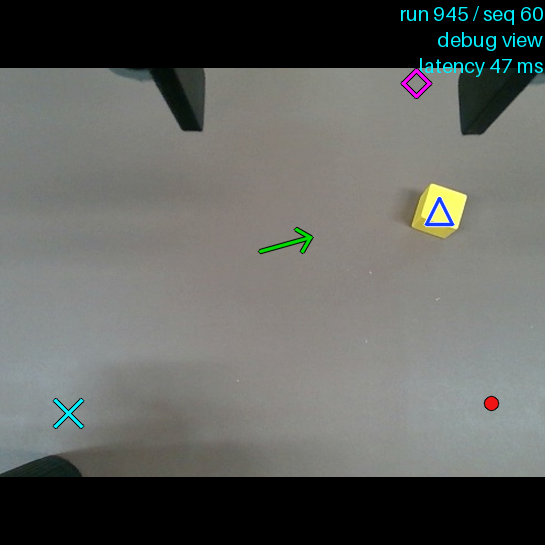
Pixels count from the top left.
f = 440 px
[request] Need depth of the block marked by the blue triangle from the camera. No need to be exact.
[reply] 54 cm
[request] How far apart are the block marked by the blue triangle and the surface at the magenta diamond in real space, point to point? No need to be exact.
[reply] 22 cm
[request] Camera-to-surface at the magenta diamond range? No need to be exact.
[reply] 63 cm
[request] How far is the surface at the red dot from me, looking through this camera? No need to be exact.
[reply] 54 cm
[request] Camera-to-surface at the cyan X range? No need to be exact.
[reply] 57 cm
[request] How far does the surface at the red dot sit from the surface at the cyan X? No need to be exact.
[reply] 54 cm
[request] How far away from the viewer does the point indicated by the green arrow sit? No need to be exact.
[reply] 59 cm
